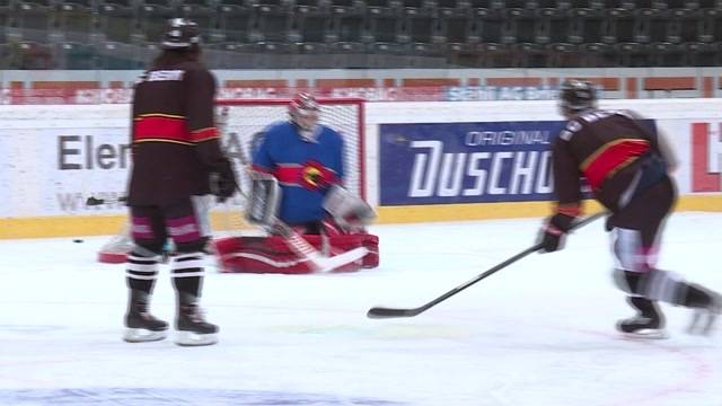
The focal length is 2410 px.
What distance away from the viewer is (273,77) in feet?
74.7

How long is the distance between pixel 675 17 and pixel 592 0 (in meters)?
1.17

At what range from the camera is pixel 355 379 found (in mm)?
7648

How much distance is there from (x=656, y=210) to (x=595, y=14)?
23.2m

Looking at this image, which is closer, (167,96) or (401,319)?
(167,96)

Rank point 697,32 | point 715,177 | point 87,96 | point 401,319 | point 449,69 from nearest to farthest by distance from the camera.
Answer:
point 401,319 → point 87,96 → point 715,177 → point 449,69 → point 697,32

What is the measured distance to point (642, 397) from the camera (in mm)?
7125

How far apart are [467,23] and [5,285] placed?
18138 millimetres

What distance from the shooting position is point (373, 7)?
2950cm

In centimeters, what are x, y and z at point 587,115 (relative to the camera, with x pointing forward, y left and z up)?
(899, -84, 33)

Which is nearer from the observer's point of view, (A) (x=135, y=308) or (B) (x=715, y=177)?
(A) (x=135, y=308)

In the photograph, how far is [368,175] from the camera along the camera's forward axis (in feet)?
65.0

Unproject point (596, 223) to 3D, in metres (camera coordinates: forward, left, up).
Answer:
(19.44, -1.90, -0.17)

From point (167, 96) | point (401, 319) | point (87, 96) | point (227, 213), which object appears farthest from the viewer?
point (87, 96)

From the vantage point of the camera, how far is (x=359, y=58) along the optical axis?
26031mm

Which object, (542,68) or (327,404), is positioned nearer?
(327,404)

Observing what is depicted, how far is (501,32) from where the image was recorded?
3061 cm

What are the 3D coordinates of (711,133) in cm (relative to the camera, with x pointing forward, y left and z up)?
(2169, -315, 62)

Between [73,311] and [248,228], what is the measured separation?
4693mm

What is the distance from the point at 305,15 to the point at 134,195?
64.5 ft

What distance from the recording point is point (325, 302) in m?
11.3

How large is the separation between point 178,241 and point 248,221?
17.7ft

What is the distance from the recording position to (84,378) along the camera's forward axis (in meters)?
7.70
